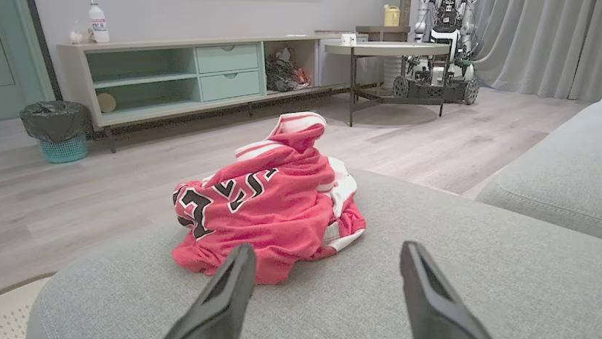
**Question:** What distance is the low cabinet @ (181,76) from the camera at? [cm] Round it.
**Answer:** approximately 214 cm

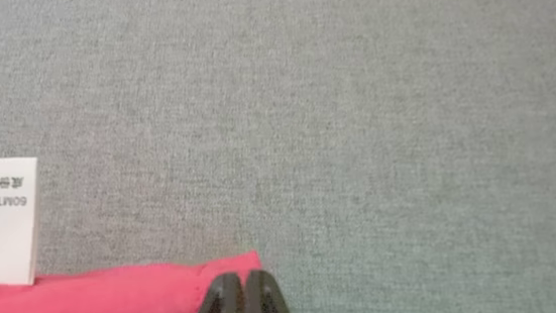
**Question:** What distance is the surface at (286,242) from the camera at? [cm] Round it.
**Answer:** approximately 18 cm

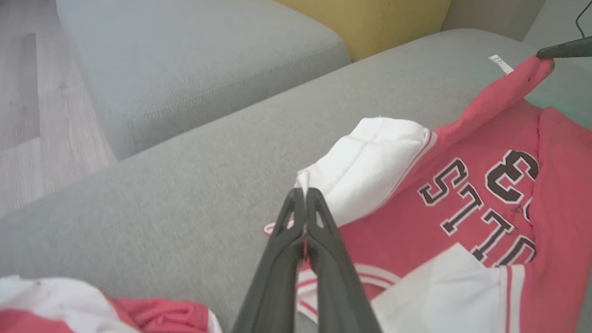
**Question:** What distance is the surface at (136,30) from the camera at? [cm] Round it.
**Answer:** approximately 58 cm

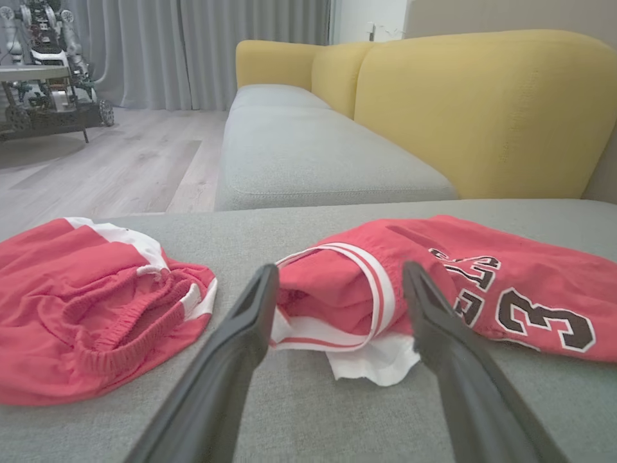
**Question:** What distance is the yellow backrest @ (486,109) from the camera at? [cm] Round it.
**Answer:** approximately 69 cm

